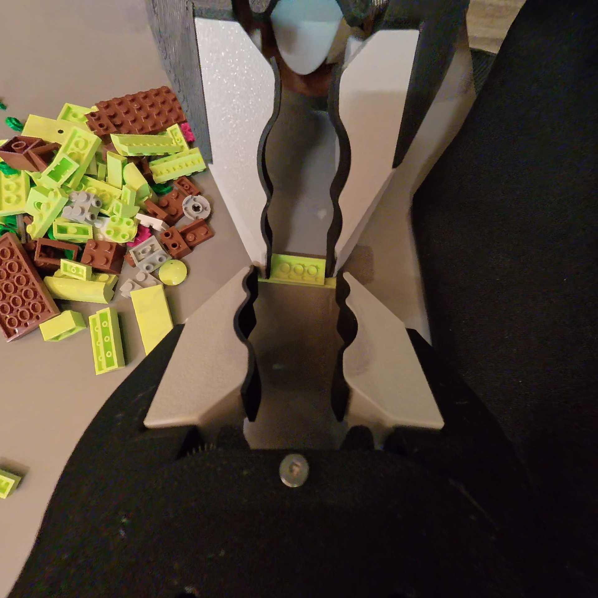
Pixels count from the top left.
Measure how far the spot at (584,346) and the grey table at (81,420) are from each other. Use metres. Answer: approximately 0.231 metres
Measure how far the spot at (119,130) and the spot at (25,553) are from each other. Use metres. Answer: approximately 0.224 metres
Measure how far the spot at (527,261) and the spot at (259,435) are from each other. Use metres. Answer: approximately 0.157 metres
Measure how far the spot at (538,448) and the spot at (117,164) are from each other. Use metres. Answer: approximately 0.240 metres
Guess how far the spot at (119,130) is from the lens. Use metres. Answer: approximately 0.153 metres
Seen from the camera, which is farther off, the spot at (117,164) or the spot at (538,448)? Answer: the spot at (117,164)
